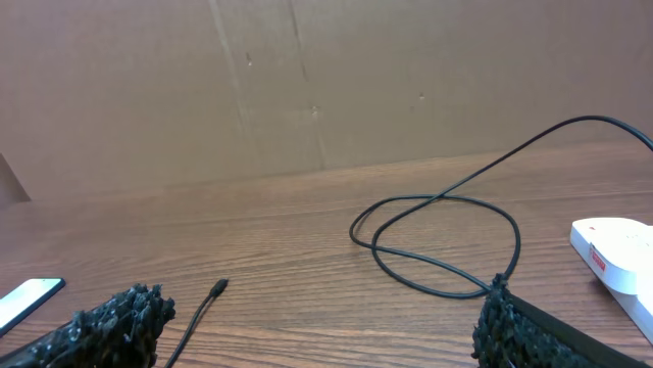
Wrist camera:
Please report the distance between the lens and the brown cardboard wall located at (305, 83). 59.0cm
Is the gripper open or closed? It is open.
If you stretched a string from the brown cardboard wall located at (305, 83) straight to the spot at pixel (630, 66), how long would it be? 49.1cm
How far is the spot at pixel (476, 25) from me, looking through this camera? 49.7cm
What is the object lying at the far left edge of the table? It is a flat, dark-edged object with a pale, shiny top, resembling a smartphone.
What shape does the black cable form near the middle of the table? A rounded loop.
